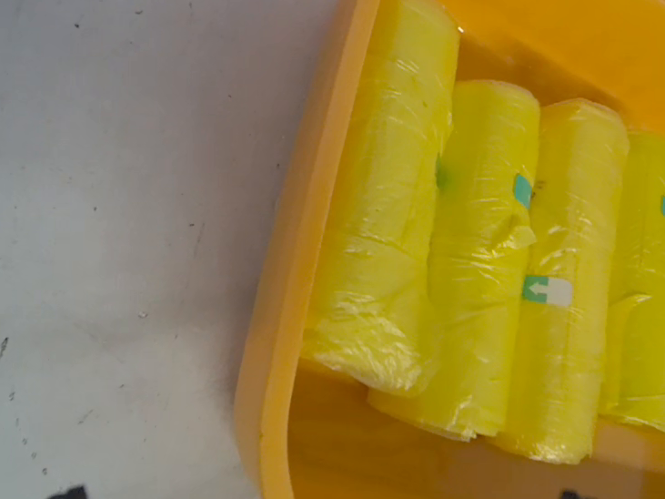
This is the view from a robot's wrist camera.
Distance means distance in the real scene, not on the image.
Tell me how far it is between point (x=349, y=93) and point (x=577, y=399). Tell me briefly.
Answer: Somewhere around 14.4cm.
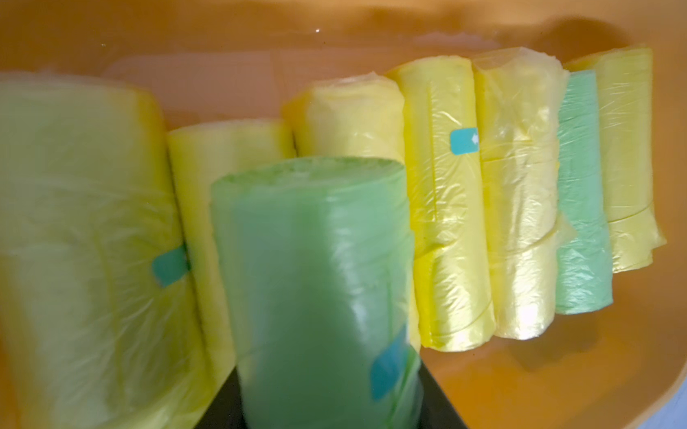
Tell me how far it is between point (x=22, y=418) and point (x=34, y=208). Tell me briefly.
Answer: Somewhere around 5.6cm.
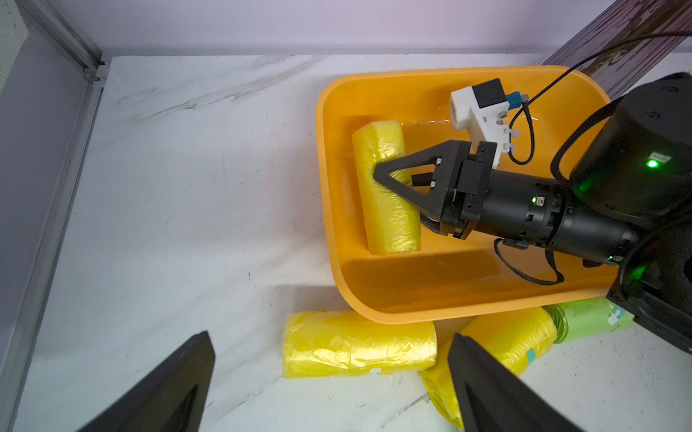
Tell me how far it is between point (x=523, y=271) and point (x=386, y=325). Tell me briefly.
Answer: Somewhere around 18.7cm.
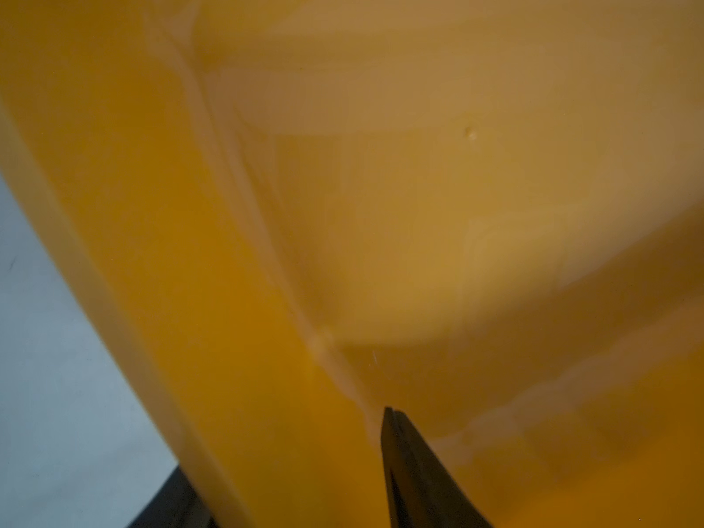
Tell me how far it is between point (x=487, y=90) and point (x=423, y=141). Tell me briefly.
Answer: Somewhere around 2.9cm.
